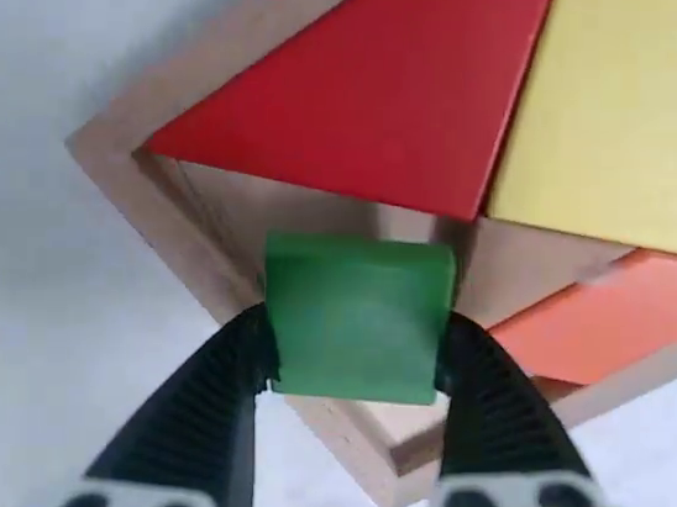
Let me know whether point (473, 53) is farther from the camera than 5 centimeters.
A) Yes
B) No
=> A
How far is point (413, 230) from me, looking through this camera?
A) 20.0 centimeters
B) 12.9 centimeters
=> B
Is the distance from the camera to point (57, 453) smaller than the distance from the camera to point (436, 353)?
A) Yes
B) No
=> B
Compared with point (96, 233), is point (533, 154) closer to the camera?
A) No
B) Yes
=> B
I want to know how far point (276, 127) is from the camera.
A) 3.0 centimeters
B) 5.8 centimeters
C) 1.6 centimeters
D) 11.1 centimeters
=> D
How far is point (436, 353) from point (413, 230)? (Unit: centimeters)
=> 2.9 centimeters.
